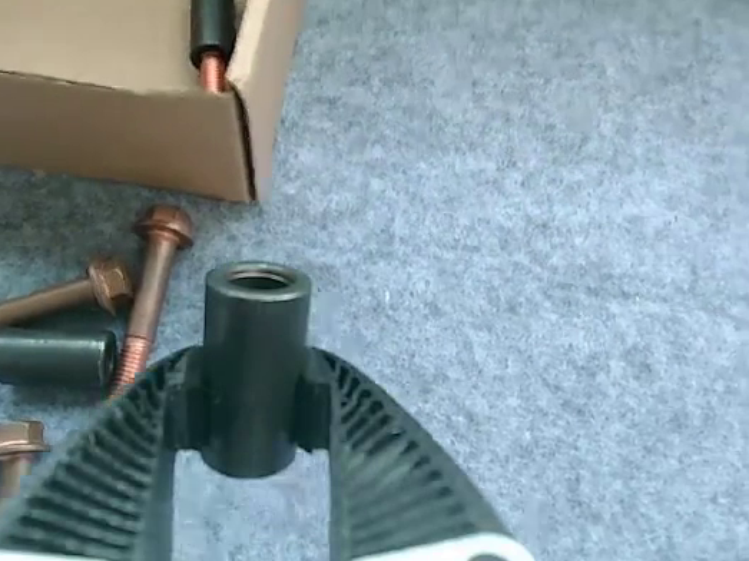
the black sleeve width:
1.8 centimetres
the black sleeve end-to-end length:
4.0 centimetres
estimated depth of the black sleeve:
11.2 centimetres
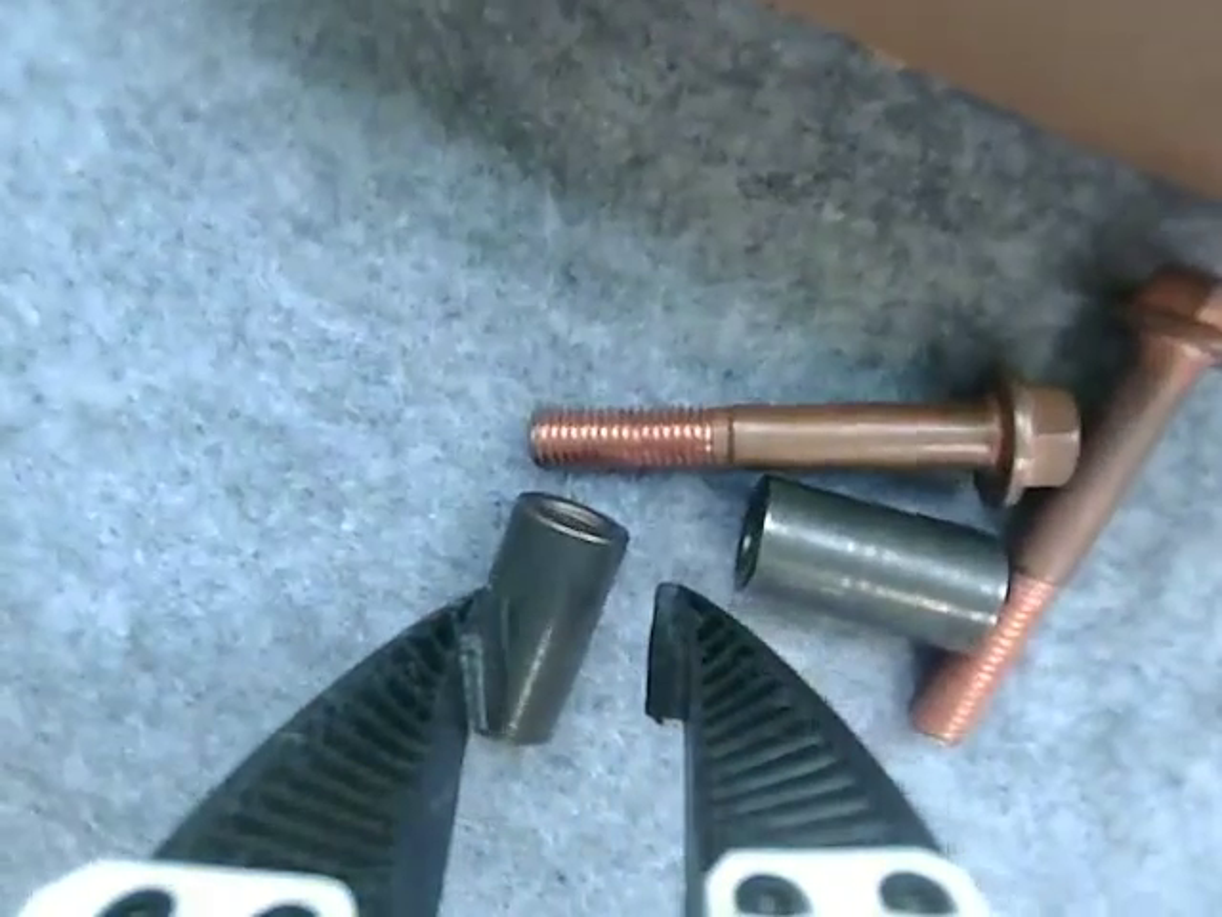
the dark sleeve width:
1.6 centimetres
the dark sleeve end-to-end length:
3.4 centimetres
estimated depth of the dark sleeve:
11.7 centimetres
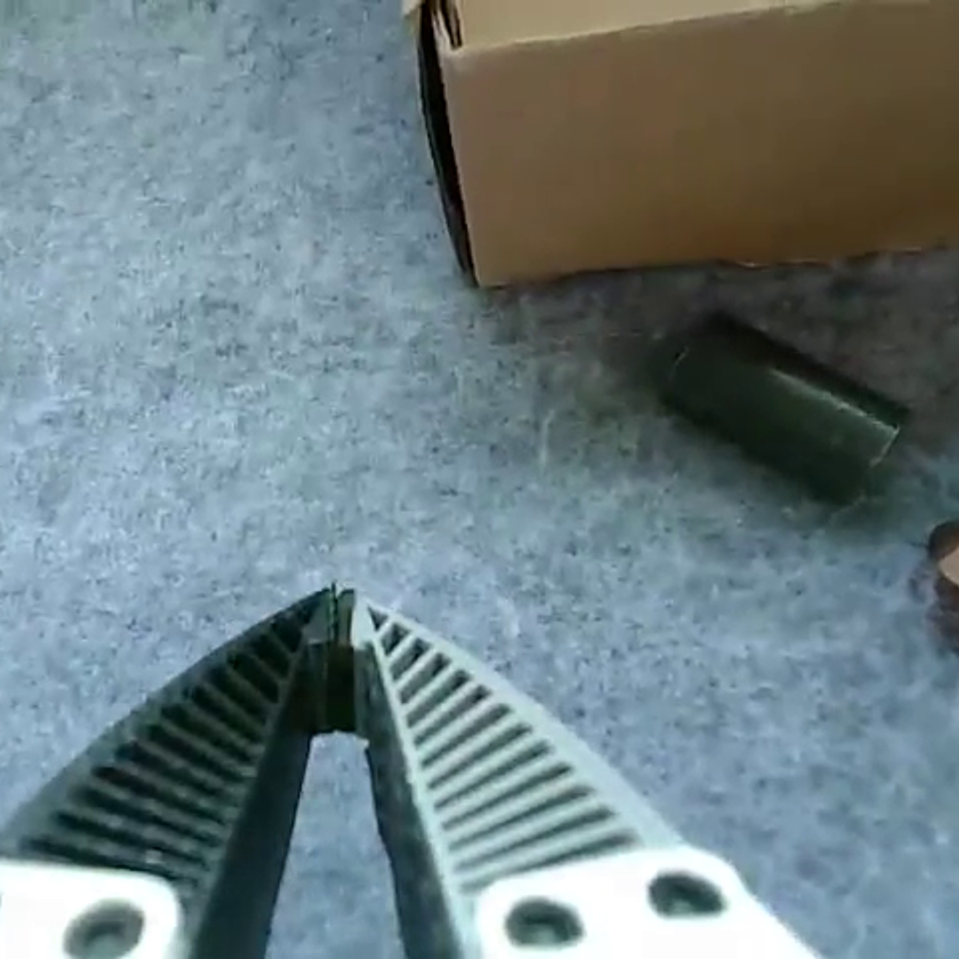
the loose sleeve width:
1.8 centimetres
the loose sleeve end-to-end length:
4.2 centimetres
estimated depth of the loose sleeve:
14.2 centimetres
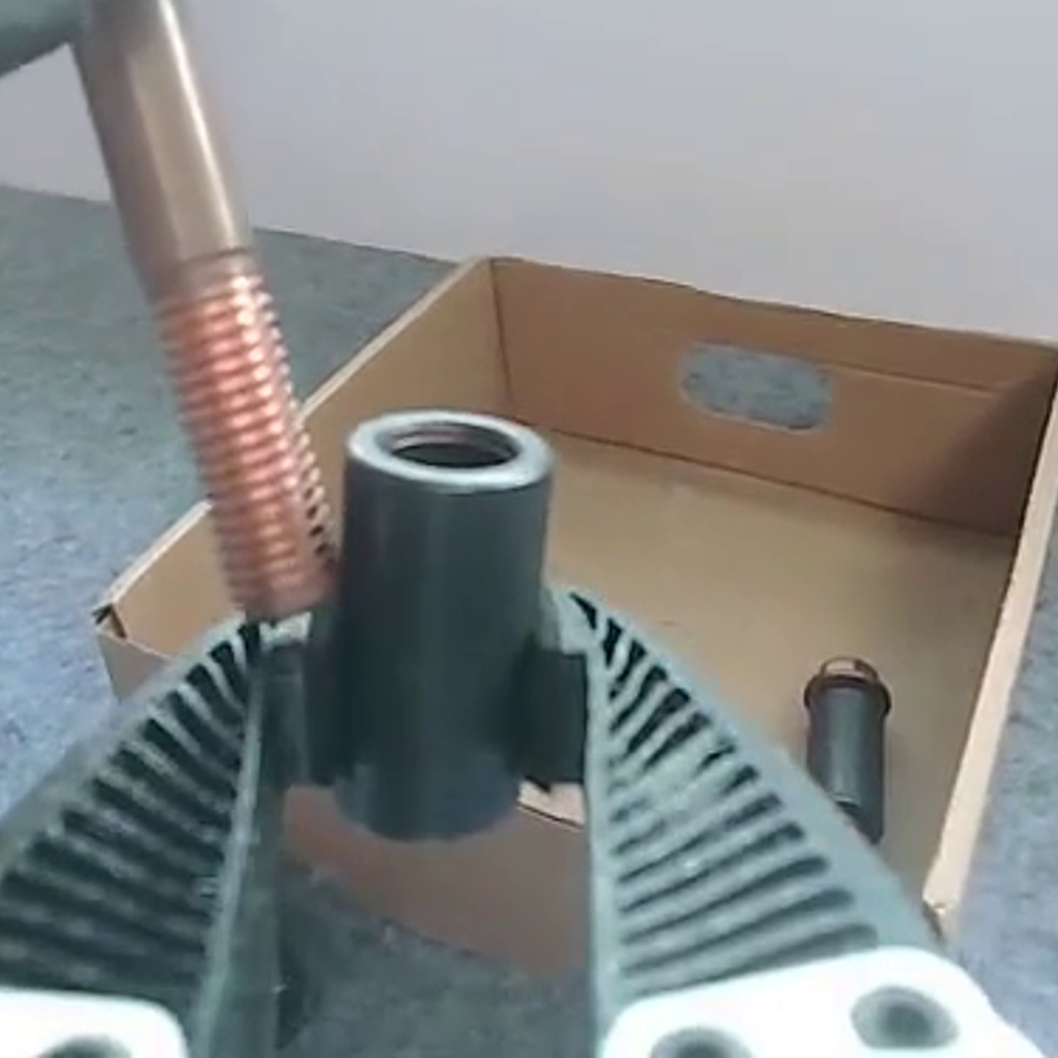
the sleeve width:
2.3 centimetres
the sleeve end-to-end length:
4.0 centimetres
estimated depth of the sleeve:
11.1 centimetres
